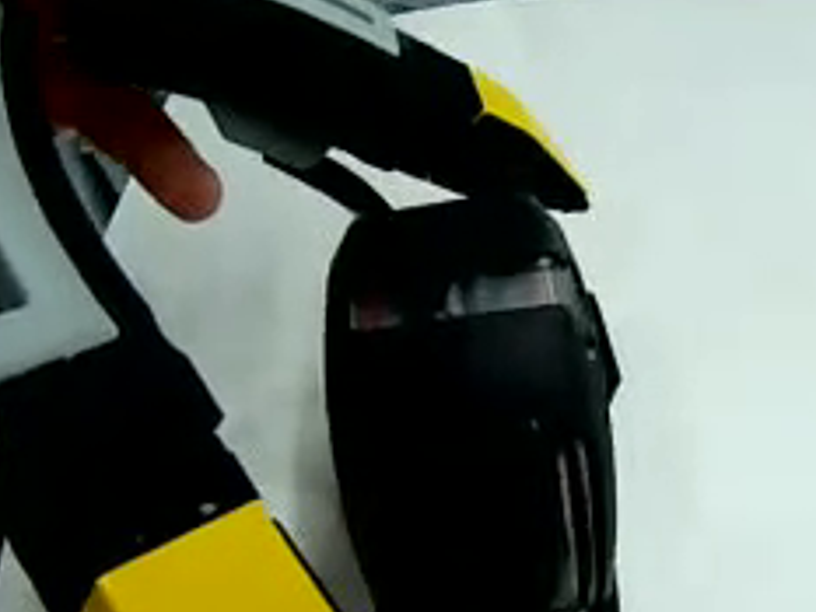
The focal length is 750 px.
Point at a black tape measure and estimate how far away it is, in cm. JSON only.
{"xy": [474, 470], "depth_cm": 10.7}
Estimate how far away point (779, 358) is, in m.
0.21
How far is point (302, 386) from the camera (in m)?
0.22
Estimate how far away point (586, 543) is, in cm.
11.2
